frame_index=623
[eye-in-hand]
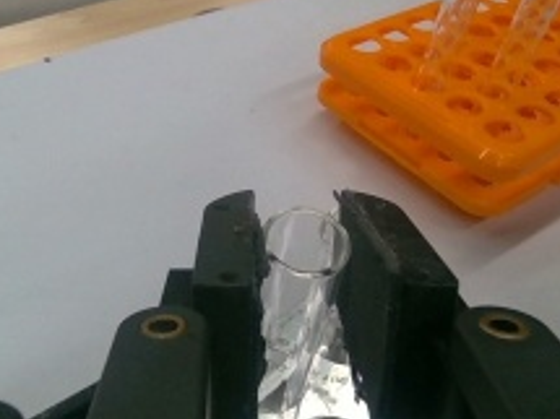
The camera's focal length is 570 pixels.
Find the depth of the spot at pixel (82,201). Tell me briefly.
Approximately 0.271m.
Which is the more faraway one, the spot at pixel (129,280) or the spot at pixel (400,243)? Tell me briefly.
the spot at pixel (129,280)
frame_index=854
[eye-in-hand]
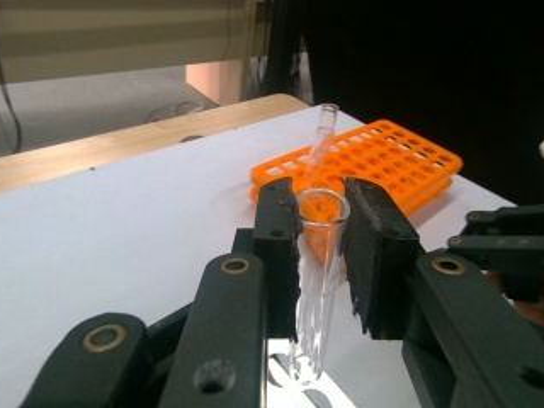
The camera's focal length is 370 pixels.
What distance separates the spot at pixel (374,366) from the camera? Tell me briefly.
Its depth is about 0.269m.
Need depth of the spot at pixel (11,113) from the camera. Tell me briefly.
Close to 1.376m.
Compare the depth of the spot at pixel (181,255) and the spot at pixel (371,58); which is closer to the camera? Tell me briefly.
Should be the spot at pixel (181,255).
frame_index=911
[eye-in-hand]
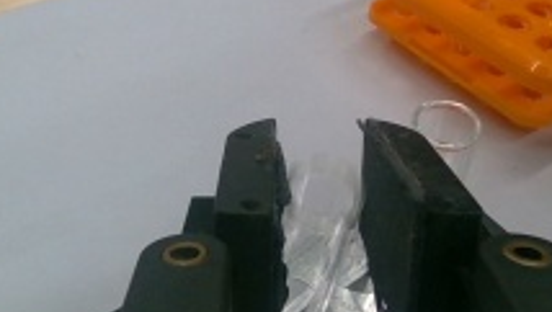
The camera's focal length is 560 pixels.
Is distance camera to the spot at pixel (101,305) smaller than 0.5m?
yes
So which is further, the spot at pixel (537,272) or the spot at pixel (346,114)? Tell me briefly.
the spot at pixel (346,114)
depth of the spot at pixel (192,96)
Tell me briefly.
Looks like 0.298m.
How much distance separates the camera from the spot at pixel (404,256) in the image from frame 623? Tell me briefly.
0.085m from the camera.
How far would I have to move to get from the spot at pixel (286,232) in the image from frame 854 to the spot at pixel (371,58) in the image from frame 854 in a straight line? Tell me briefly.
My estimate is 1.337m.
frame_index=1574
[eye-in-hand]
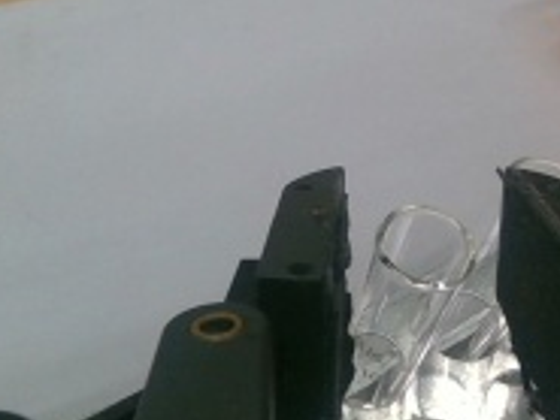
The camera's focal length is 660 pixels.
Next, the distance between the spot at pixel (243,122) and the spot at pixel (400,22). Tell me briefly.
approx 0.114m
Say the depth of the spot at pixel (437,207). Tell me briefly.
It's roughly 0.253m from the lens.
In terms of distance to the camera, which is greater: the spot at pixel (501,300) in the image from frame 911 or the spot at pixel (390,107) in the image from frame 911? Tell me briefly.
Looks like the spot at pixel (390,107) in the image from frame 911.
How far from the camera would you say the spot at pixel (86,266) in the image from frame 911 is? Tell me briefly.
It's about 0.222m away.
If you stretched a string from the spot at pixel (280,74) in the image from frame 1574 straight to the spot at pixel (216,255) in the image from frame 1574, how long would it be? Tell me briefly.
0.110m
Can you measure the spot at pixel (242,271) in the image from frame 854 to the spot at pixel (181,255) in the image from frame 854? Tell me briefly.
Close to 0.268m.
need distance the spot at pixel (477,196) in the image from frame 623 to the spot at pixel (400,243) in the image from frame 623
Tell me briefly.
About 0.190m, straight-line.
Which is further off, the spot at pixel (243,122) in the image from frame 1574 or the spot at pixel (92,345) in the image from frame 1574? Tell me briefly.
the spot at pixel (243,122) in the image from frame 1574
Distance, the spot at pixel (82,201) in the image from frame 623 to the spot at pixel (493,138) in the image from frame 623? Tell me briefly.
I get 0.191m.
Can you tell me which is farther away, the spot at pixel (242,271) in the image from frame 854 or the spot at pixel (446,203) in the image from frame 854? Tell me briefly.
My answer is the spot at pixel (446,203) in the image from frame 854.
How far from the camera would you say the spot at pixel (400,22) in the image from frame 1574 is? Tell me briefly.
It's roughly 0.342m from the lens.
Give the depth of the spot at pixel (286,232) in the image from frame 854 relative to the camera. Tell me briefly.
It's 0.083m away.
